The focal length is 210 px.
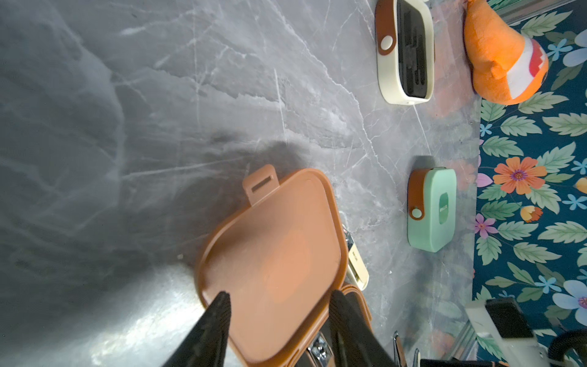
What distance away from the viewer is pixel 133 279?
10.1 cm

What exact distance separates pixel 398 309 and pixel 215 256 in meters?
0.289

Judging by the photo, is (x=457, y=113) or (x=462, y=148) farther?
(x=462, y=148)

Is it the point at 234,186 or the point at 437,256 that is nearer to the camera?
the point at 234,186

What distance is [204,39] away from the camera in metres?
0.116

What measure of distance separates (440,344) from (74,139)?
0.596m

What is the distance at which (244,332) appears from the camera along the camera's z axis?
11.9cm

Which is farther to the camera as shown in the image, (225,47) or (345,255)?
(345,255)

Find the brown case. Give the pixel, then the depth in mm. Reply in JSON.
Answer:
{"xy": [276, 253], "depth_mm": 131}

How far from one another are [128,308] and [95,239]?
36 millimetres

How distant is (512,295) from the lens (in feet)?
1.744

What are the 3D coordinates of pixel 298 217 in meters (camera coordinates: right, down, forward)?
(0.010, 0.021, 0.140)

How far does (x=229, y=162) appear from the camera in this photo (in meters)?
0.128

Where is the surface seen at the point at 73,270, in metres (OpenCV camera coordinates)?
(-0.091, 0.034, 0.088)

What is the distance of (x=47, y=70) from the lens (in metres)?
0.081

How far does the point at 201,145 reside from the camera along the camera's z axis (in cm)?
11.8

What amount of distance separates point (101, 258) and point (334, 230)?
14.3 centimetres

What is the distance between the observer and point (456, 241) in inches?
17.32
